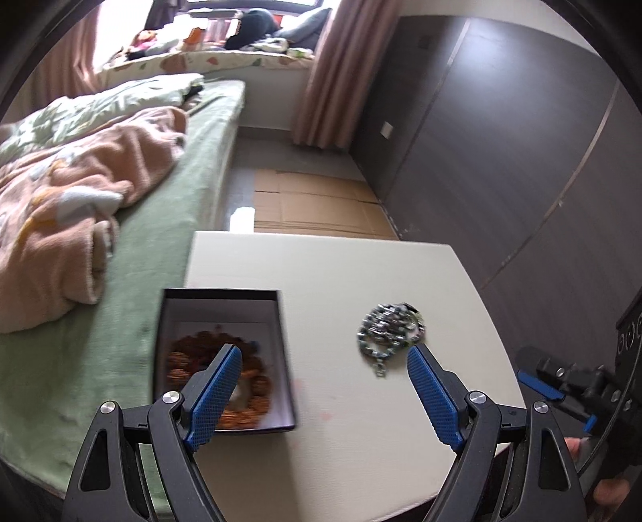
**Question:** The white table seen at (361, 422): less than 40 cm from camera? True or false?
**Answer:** true

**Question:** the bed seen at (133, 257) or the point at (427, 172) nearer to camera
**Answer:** bed seen at (133, 257)

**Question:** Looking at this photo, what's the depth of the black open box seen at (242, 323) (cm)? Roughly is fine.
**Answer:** 22

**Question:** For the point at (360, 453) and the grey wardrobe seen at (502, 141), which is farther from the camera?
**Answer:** grey wardrobe seen at (502, 141)

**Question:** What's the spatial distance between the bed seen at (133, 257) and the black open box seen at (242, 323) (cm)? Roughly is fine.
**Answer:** 18

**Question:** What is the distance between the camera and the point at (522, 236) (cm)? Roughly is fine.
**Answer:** 54

